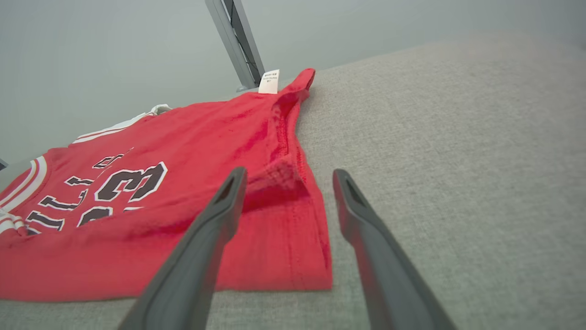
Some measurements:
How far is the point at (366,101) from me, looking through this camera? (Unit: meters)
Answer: Somewhere near 0.219 meters.
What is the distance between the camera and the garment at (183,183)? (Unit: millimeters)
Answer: It's about 200 millimeters away.
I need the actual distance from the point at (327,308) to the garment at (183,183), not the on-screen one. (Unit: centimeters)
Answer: Estimated: 16.1 centimeters.
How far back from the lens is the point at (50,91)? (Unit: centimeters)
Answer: 63.4 centimeters or so.
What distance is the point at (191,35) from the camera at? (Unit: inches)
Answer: Its depth is about 21.8 inches.
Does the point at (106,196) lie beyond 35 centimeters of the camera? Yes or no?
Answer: No.
